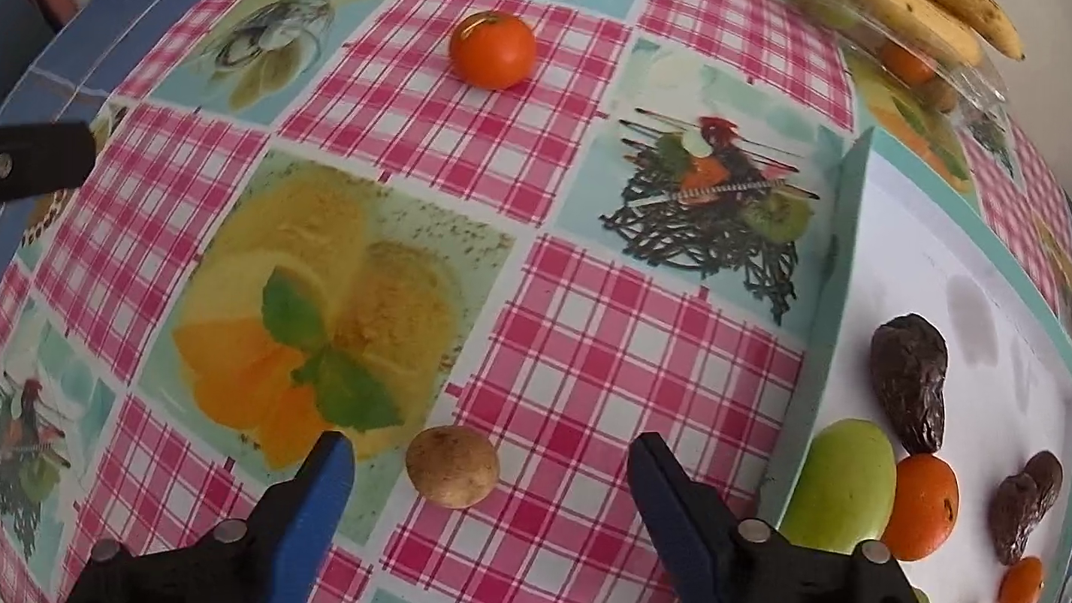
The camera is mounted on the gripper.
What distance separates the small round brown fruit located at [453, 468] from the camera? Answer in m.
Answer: Looks like 0.11 m.
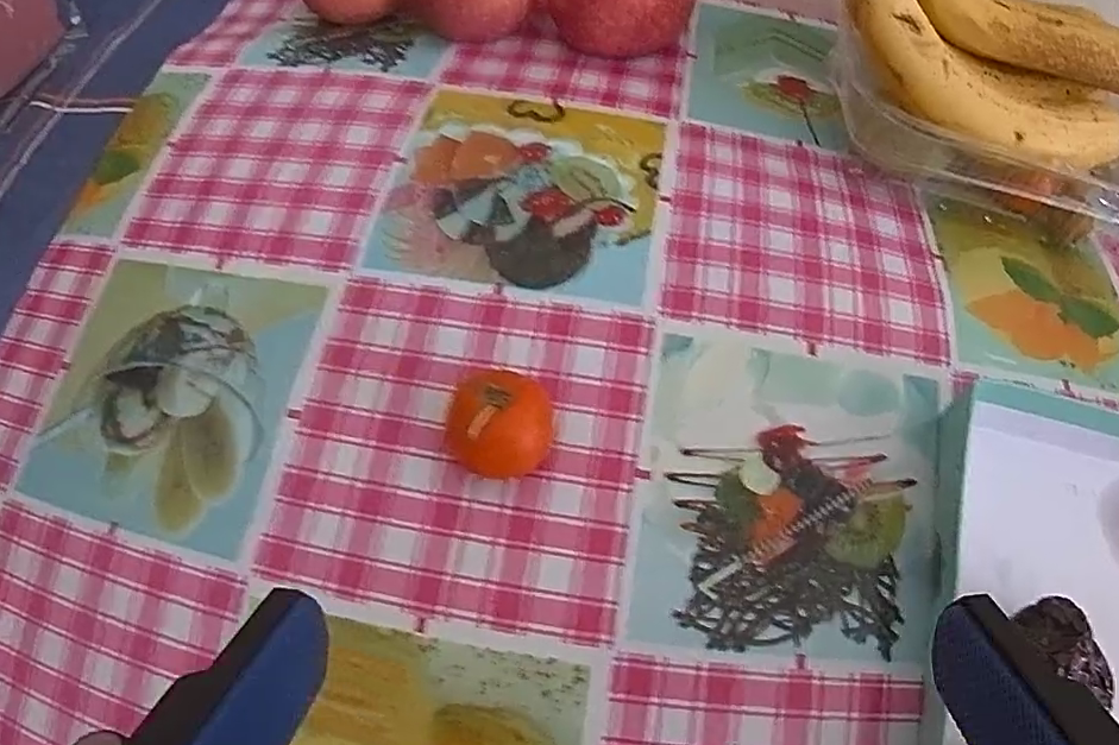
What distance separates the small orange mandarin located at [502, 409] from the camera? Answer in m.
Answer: Looks like 0.22 m.
